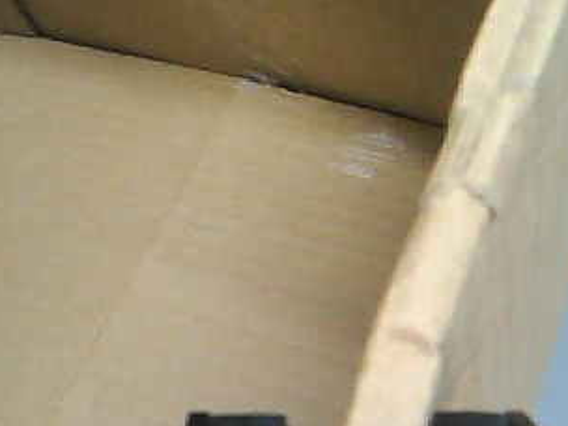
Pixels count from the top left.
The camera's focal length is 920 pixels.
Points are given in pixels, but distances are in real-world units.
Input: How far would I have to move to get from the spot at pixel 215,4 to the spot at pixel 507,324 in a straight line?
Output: 8.8 in
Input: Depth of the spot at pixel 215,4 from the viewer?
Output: 13.6 in
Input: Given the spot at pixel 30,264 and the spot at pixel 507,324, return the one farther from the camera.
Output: the spot at pixel 30,264
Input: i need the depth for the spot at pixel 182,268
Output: 13.3 in
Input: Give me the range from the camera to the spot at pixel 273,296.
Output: 12.8 in
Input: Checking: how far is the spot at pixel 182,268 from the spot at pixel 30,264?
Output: 2.3 in
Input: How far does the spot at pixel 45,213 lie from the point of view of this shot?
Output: 14.4 in
